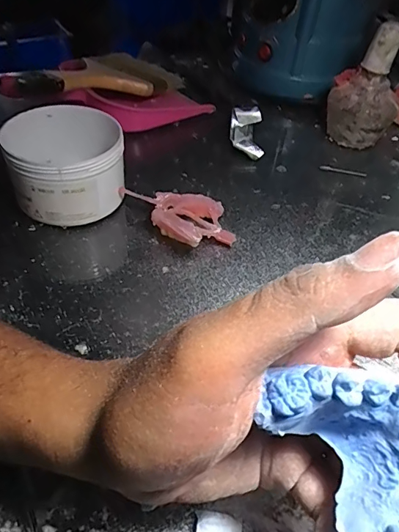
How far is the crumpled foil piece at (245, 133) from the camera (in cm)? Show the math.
Edge pixels: (252, 106), (256, 160)
True size ≈ 5.7 cm
Size in the image = √((256 − 252)² + (160 − 106)²) = 54 px
Focal length ≈ 420 px
Depth = focal length × true size / size in the image = 420 × 5.7 / 54 = 44.3 cm
